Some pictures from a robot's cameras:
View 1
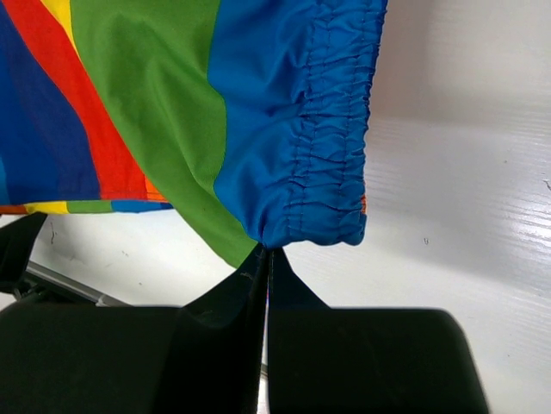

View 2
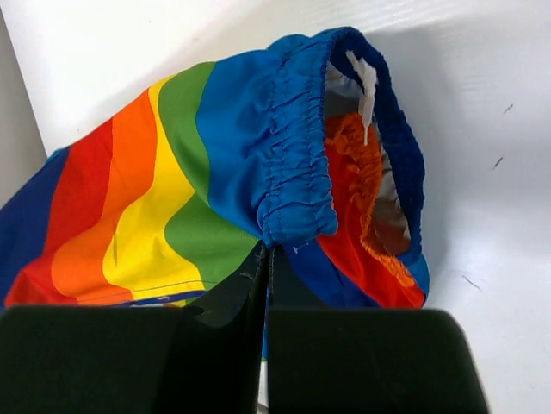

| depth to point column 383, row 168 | 28 centimetres |
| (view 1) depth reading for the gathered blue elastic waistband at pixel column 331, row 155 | 13 centimetres |
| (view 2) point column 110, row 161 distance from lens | 29 centimetres |
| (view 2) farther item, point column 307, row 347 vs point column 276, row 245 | Point column 276, row 245 |
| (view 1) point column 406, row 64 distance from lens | 18 centimetres |
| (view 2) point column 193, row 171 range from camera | 19 centimetres |
